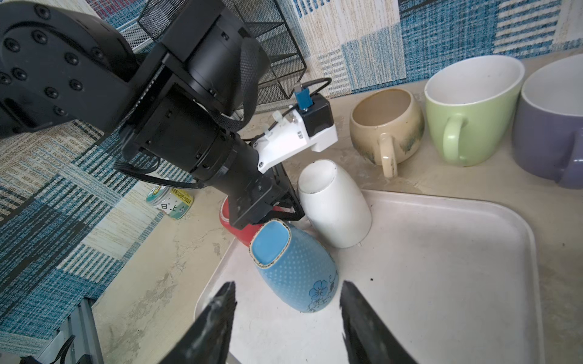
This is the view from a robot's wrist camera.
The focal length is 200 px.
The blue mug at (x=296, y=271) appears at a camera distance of 217 millimeters.
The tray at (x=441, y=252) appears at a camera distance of 229 millimeters.
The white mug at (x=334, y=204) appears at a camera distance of 244 millimeters.
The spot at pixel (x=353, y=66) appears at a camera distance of 511 millimeters.
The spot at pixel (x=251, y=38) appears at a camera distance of 164 millimeters.
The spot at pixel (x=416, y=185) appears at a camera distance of 294 millimeters.
